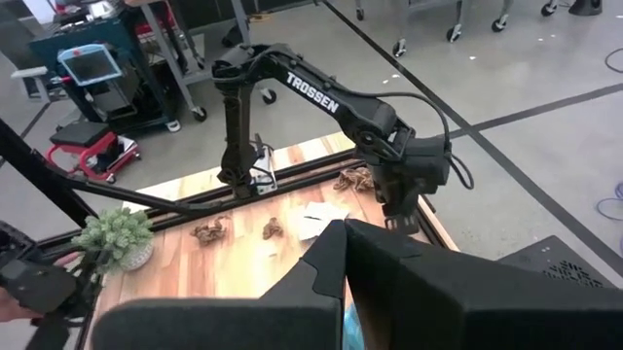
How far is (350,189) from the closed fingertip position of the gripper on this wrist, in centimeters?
69.7

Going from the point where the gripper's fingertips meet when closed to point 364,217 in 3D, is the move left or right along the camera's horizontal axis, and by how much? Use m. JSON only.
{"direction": "right", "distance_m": 0.110}

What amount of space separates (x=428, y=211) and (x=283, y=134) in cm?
174.3

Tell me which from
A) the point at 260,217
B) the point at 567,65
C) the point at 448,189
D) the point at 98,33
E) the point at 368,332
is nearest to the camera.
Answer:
the point at 368,332

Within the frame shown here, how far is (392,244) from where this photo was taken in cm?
7.4

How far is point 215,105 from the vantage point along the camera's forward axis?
2743 mm

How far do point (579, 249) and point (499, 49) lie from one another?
2099 millimetres

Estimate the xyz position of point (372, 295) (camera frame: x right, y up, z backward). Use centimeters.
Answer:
(1.2, -2.4, -6.3)

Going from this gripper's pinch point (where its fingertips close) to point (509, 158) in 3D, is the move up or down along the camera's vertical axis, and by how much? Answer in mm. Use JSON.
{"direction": "up", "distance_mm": 124}

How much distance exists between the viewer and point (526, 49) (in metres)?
2.73

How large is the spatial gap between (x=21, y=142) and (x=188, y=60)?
280.0cm

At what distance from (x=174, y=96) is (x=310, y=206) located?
257.9 centimetres

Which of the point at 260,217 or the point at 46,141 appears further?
the point at 46,141

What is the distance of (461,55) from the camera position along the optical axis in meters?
2.80

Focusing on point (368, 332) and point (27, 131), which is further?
point (27, 131)

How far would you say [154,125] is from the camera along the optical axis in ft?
8.65

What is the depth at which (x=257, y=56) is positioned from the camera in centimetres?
49.1

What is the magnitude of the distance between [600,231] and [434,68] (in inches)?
70.03

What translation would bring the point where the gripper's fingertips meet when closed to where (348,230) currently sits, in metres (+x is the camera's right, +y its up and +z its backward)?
(0.000, 0.002, 0.015)

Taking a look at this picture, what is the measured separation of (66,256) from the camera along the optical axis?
773mm

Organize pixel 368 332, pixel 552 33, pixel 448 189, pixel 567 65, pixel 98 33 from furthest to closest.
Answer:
pixel 552 33 → pixel 567 65 → pixel 98 33 → pixel 448 189 → pixel 368 332

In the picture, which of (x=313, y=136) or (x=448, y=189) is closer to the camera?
(x=448, y=189)

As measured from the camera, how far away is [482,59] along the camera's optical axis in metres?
2.71

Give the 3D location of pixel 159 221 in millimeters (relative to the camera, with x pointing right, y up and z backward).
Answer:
(-396, -114, -808)

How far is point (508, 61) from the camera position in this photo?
2.62 meters

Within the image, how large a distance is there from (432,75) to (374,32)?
1.14 meters

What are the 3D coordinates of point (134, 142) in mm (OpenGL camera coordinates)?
(-1322, 257, -2326)
